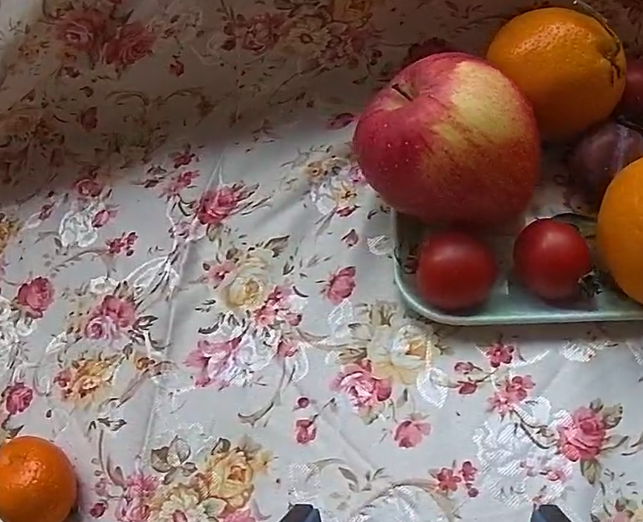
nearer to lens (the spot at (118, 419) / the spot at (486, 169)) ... the spot at (486, 169)
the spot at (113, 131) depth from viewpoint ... 14.3 inches
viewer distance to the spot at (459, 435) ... 9.6 inches
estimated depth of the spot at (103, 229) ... 13.1 inches
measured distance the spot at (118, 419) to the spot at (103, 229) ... 4.3 inches
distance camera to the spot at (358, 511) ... 9.3 inches
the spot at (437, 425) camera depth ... 9.7 inches
